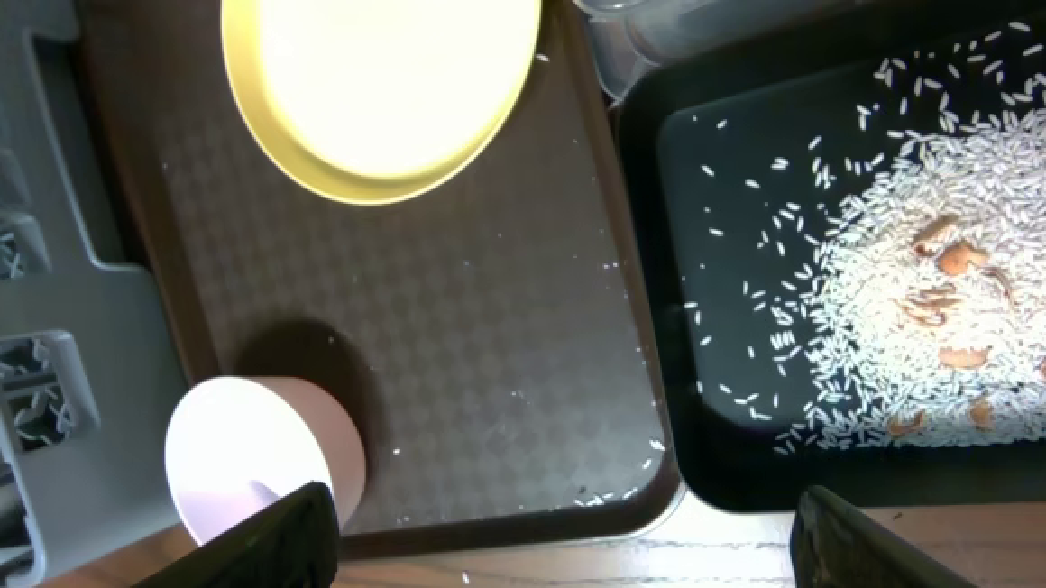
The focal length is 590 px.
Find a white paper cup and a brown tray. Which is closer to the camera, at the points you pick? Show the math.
White paper cup: at (264, 433), depth ≈ 36.0 cm
Brown tray: at (448, 303), depth ≈ 31.8 cm
Comparison: 31.8 < 36.0
Closer to the camera: brown tray
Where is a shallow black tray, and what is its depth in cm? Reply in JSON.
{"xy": [785, 83], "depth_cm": 25.0}
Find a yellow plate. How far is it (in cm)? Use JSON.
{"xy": [376, 82], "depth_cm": 31.0}
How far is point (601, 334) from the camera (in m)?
0.29
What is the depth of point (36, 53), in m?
0.36
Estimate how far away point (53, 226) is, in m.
0.34
